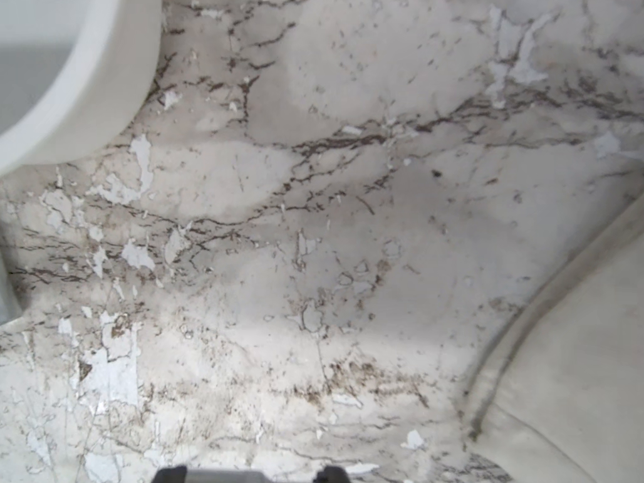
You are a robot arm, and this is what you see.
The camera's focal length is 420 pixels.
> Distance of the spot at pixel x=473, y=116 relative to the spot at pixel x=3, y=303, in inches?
6.9 in
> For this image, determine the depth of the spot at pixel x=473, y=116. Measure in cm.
15.5 cm
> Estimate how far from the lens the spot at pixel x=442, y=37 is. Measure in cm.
15.2 cm
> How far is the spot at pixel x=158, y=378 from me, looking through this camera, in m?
0.152 m
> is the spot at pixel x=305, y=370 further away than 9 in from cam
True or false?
false
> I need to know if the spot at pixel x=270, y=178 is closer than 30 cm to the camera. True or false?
true
